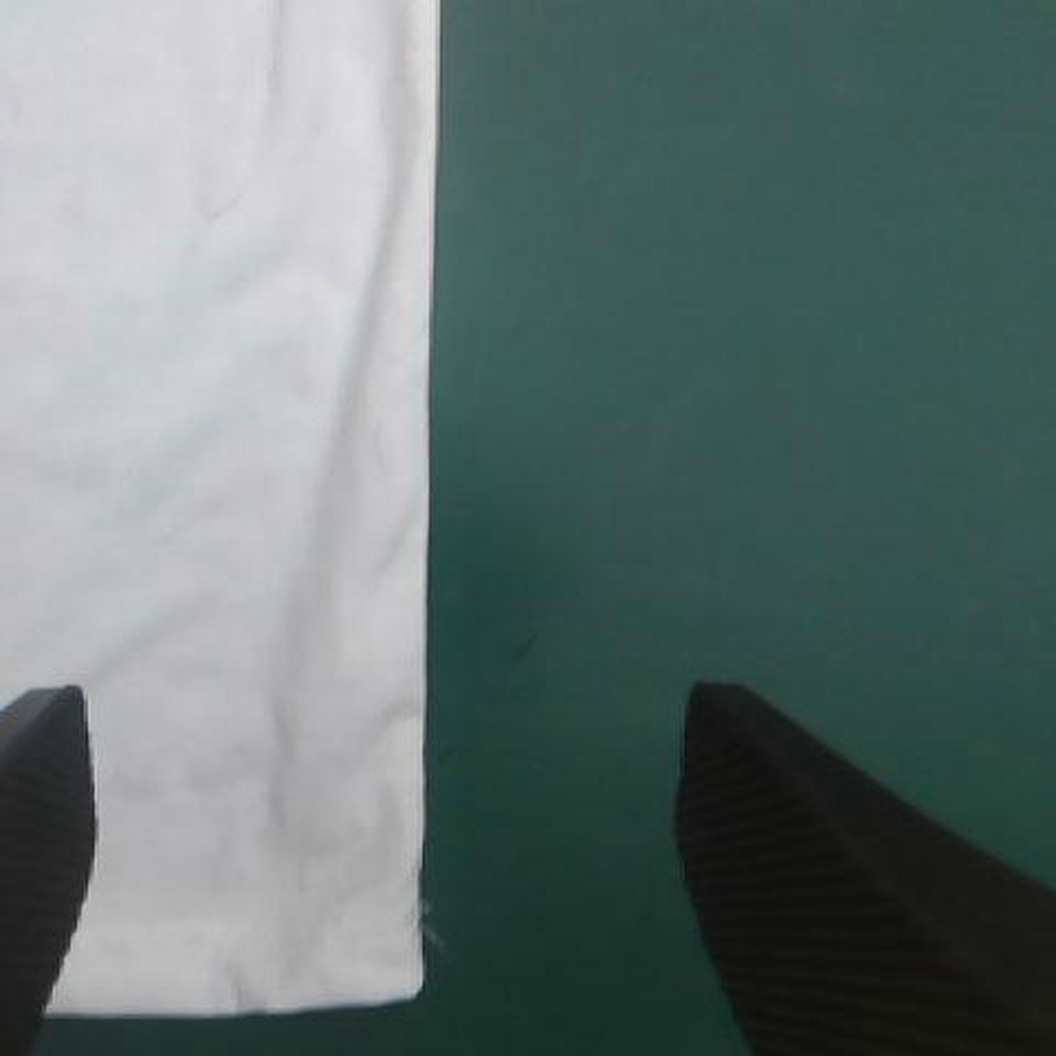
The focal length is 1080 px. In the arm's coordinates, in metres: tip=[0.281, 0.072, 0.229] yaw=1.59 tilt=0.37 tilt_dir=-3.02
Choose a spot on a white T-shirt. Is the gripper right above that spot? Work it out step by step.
White T-shirt: pixel (49, 284)
Where the gripper would land: (392, 613)
Error right in the image ≈ -0.085 m
Error up in the image ≈ 0.080 m
Image right, in the arm's axes = (cos(yaw), sin(yaw)) = (cos(1.59), sin(1.59)) = (-0.019, 1.000)
Image up, in the arm's axes = (-sin(yaw), cos(yaw)) = (-1.000, -0.019)
Move = error right · image right + error up · image up = -0.085 · (-0.019, 1.000) + 0.080 · (-1.000, -0.019) = (-0.078, -0.087) m
Goal = tip + move = (0.281, 0.072) + (-0.078, -0.087) = (0.203, -0.015) m
Distance to move = √((-0.078)² + (-0.087)²) = 0.117 m
Lined up (within 0.02 m)? 0.117 ≥ 0.02, so no
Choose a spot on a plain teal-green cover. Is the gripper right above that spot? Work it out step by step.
Plain teal-green cover: pixel (753, 309)
Where the gripper would land: (392, 613)
Error right in the image ≈ 0.087 m
Error up in the image ≈ 0.077 m
Image right, in the arm's axes = (cos(yaw), sin(yaw)) = (cos(1.59), sin(1.59)) = (-0.019, 1.000)
Image up, in the arm's axes = (-sin(yaw), cos(yaw)) = (-1.000, -0.019)
Move = error right · image right + error up · image up = 0.087 · (-0.019, 1.000) + 0.077 · (-1.000, -0.019) = (-0.079, 0.086) m
Goal = tip + move = (0.281, 0.072) + (-0.079, 0.086) = (0.202, 0.158) m
Distance to move = √((-0.079)² + 0.086²) = 0.117 m
Lined up (within 0.02 m)? 0.117 ≥ 0.02, so no
